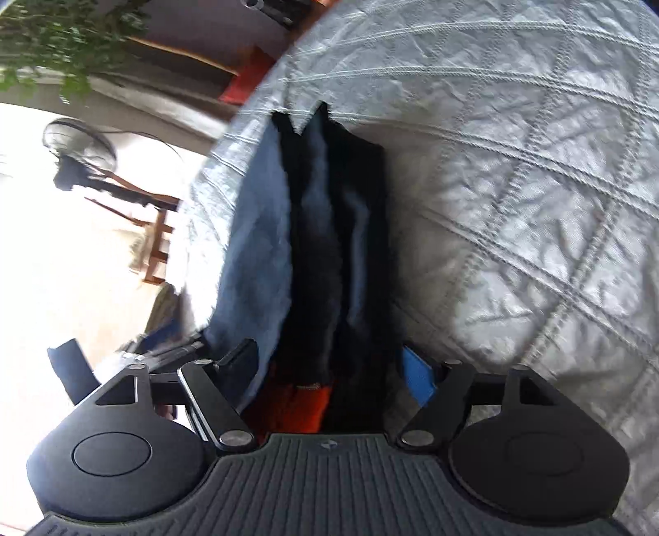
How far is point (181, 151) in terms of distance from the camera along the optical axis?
41.71 inches

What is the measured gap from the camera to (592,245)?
0.080 metres

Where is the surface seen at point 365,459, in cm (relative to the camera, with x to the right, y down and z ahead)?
(0.7, 3.5, 5.1)

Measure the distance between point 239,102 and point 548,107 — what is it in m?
1.032

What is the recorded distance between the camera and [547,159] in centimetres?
9.7

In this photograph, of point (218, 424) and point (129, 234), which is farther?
point (129, 234)

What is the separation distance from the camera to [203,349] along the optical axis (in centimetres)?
22.7

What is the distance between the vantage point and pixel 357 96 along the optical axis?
0.211 metres

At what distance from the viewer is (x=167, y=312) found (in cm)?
52.5

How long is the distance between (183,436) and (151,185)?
1.421 metres

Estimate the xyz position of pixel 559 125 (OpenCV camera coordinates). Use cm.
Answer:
(9.8, -6.5, 9.2)

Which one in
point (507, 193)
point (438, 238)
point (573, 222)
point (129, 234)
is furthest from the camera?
point (129, 234)

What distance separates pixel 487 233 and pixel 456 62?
0.370 ft

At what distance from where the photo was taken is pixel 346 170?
172mm

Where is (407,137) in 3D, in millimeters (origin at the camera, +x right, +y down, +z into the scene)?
(46, -81, 163)

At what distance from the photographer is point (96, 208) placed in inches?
53.85

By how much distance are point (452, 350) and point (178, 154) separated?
1.264 meters

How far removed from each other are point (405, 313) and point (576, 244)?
0.085 metres

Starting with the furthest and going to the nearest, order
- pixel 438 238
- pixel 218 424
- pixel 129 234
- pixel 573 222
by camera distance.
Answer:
pixel 129 234, pixel 438 238, pixel 573 222, pixel 218 424

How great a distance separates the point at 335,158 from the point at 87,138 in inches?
48.50

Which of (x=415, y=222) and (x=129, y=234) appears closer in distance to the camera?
(x=415, y=222)

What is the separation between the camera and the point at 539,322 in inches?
3.67

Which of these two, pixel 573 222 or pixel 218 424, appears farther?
pixel 573 222
